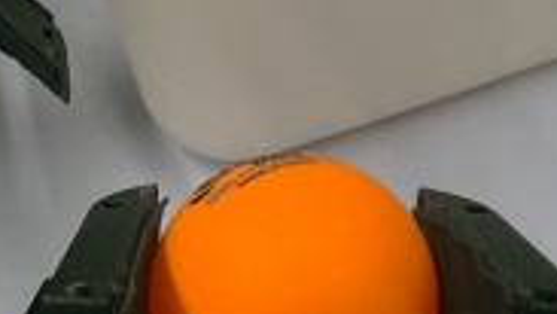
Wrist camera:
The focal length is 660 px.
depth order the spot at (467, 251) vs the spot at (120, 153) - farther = spot at (120, 153)
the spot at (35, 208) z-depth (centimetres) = 22.8
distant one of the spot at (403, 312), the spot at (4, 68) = spot at (4, 68)
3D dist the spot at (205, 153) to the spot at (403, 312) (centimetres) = 15.9
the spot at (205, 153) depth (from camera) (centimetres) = 22.5
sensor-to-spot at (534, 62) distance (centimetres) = 24.2
